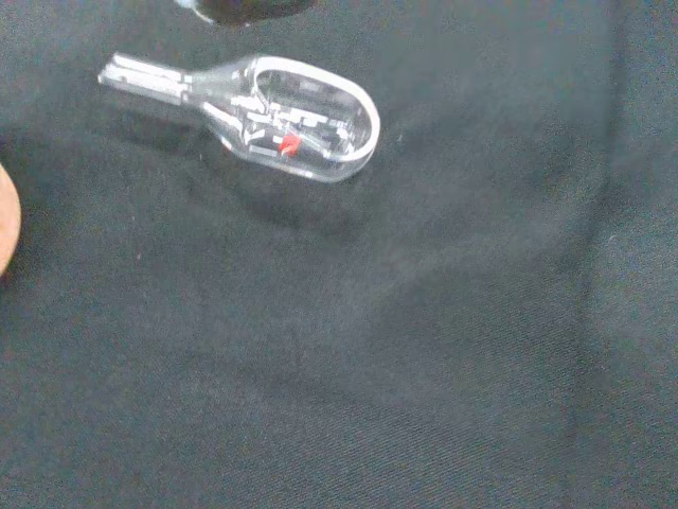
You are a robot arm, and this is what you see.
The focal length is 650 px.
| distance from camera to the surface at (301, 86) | 23.6 centimetres. |
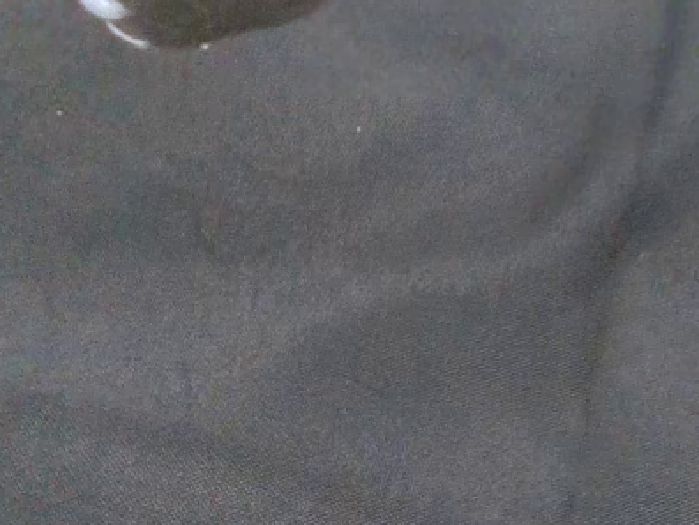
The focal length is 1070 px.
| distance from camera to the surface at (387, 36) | 29.4 centimetres. |
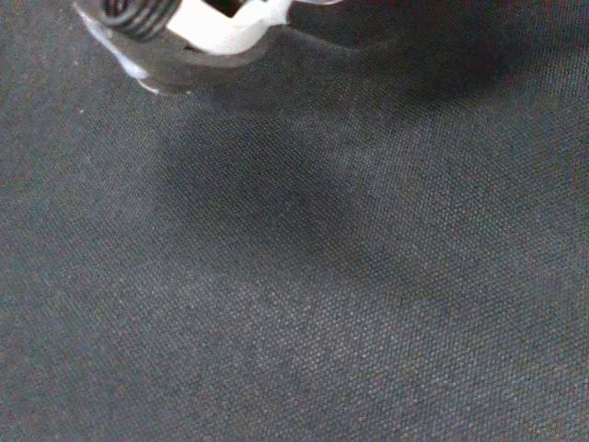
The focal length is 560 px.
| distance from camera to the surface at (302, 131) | 12.7 centimetres. |
